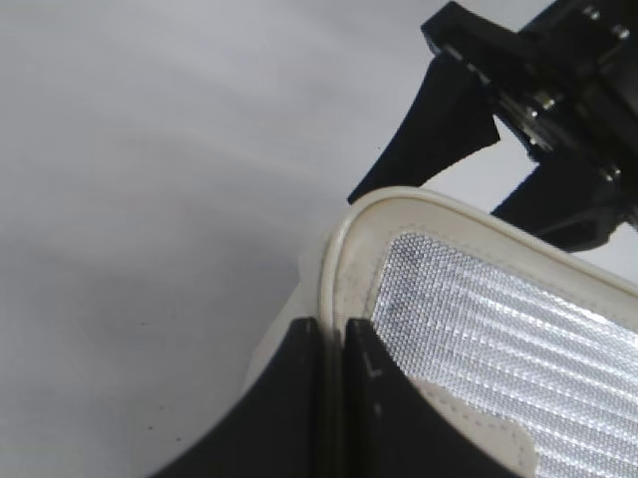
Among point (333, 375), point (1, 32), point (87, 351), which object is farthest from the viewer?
point (1, 32)

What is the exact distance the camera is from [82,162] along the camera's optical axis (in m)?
0.286

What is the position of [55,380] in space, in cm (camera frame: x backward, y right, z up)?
(-23.8, -12.7, -7.6)

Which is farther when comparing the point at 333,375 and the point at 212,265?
the point at 212,265

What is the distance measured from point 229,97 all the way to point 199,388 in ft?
0.607

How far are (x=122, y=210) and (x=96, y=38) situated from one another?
0.417 ft

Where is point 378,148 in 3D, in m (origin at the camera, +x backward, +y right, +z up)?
(-0.336, 0.041, 0.051)

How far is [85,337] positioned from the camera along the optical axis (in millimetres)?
249

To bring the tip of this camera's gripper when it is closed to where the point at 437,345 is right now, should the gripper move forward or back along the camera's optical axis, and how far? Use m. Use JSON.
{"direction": "forward", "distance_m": 0.038}

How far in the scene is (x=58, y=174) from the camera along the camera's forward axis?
0.281 m

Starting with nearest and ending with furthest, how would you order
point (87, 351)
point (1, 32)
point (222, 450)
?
1. point (222, 450)
2. point (87, 351)
3. point (1, 32)

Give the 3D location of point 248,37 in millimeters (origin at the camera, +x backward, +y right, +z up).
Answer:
(-352, -50, 133)

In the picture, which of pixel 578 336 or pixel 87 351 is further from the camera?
pixel 87 351

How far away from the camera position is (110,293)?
259 mm

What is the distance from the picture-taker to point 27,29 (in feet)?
1.035

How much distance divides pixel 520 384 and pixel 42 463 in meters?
0.208

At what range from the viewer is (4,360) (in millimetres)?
237

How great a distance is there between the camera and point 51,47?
314 millimetres

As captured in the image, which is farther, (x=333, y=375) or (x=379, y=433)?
(x=333, y=375)

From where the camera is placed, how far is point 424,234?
6.41 inches

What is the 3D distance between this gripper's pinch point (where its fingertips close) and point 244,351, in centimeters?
15.1

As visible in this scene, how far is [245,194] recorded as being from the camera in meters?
0.300

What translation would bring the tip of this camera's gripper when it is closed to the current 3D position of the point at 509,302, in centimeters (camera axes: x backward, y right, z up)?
(-4.9, 6.2, 0.8)

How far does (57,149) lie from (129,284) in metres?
0.093

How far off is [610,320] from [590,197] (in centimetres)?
4.7

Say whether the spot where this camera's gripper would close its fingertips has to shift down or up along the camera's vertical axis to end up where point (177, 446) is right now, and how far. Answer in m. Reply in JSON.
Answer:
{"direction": "down", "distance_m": 0.072}

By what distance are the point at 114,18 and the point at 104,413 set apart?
0.251 meters
